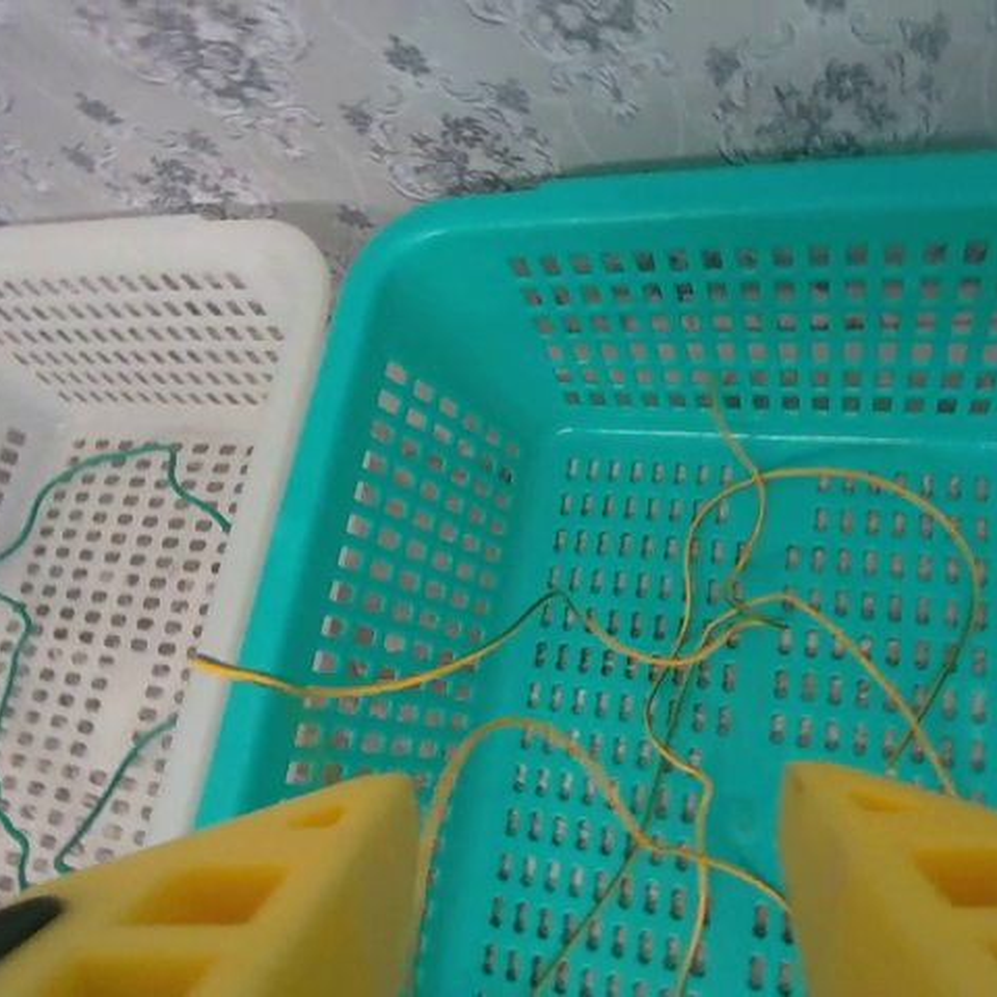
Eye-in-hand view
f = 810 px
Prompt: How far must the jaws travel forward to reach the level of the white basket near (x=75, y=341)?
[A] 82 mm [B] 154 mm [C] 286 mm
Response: [C]

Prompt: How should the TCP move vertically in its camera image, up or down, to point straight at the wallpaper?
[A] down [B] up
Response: [B]

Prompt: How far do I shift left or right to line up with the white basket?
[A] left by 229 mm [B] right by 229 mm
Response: [A]

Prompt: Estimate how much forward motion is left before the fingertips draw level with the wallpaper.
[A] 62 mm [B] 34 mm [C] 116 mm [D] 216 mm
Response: [D]

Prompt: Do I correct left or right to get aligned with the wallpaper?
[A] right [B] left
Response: [B]

